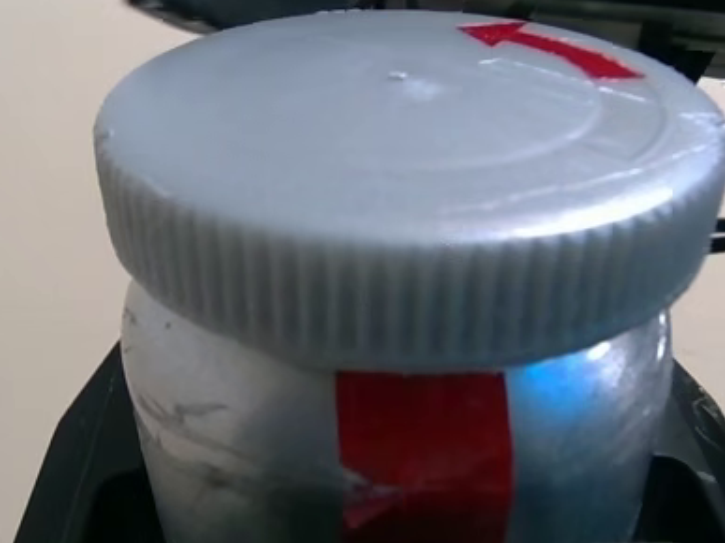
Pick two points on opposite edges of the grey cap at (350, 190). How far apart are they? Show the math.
Physical size: about 5.4 cm
Opposite edges: (103, 190), (722, 190)
Size in pixels = 722 - 103 = 619 px
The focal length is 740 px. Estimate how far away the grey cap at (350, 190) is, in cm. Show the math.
Distance = focal length * physical size / size in pixels = 740 * 5.4 / 619 = 6.5 cm
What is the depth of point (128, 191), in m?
0.063
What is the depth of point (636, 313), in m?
0.062
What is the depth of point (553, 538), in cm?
7.1
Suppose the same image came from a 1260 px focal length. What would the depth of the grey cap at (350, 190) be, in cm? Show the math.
Distance = focal length * physical size / size in pixels = 1260 * 5.4 / 619 = 11.0 cm
